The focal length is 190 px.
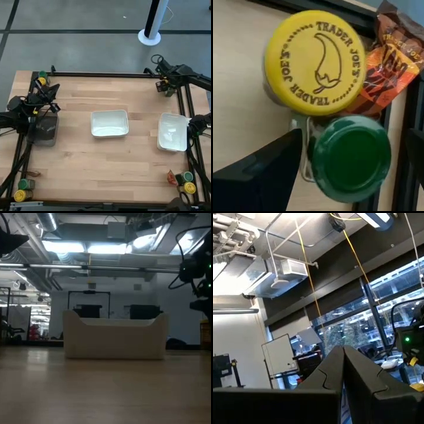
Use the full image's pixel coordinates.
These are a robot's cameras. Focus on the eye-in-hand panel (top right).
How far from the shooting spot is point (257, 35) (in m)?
0.182

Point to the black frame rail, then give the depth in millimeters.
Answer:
[416,117], 212 millimeters

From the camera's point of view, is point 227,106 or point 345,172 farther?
point 227,106

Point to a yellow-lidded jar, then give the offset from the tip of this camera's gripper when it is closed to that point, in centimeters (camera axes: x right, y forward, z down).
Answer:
[314, 61], offset (-2.3, -1.9, -3.8)

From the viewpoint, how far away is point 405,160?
217 millimetres

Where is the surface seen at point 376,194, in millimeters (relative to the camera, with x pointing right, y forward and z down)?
(63, 202, 98)

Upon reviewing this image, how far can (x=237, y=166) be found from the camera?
6.7cm

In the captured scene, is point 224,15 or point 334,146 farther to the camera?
point 224,15

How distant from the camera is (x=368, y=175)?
99 millimetres

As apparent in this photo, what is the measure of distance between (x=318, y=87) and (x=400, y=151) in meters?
0.179

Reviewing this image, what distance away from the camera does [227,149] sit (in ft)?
0.588

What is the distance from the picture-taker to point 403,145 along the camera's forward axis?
0.222 metres

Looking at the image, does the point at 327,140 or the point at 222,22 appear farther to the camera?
the point at 222,22

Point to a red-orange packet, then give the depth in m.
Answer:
(397,55), 0.179 m

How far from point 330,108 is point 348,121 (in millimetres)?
14

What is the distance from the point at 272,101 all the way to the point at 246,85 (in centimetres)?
2.7

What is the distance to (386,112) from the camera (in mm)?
202

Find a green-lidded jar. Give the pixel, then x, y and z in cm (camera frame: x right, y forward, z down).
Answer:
(351, 156), at (1.7, 9.7, 2.6)

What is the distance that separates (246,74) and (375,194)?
0.180m

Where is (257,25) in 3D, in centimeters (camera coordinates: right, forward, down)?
(-5.6, 18.2, -7.5)

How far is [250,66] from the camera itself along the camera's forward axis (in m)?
0.182
